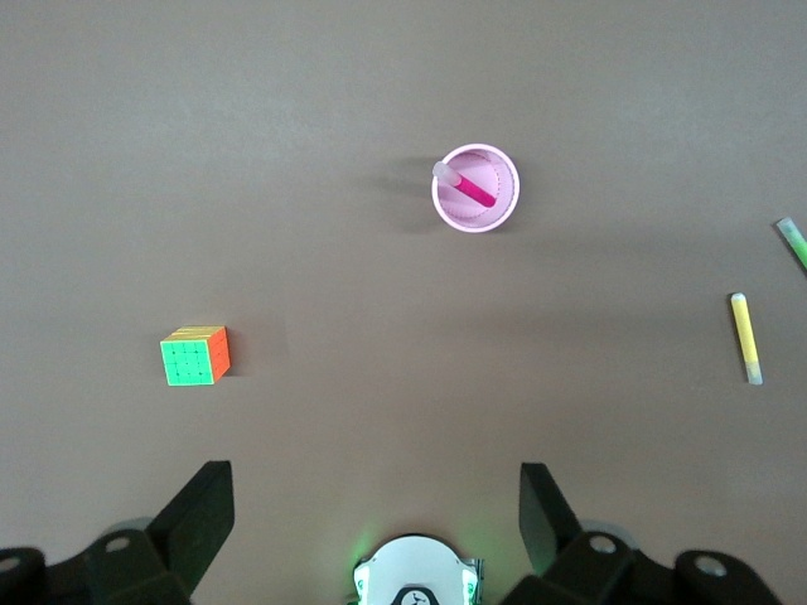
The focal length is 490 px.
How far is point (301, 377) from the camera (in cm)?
66.3
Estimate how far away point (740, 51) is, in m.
0.545
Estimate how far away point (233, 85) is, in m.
0.569
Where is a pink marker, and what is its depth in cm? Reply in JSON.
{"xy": [470, 188], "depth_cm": 54.2}
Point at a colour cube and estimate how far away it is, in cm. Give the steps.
Position in the image: (194, 358)
Endpoints: (162, 358), (230, 353)
Size in the image = sqrt((230 - 162)^2 + (358 - 353)^2) = 68 px
True size: about 8.1 cm
Depth = focal length * true size / size in the image = 490 * 8.1 / 68 = 58.4 cm
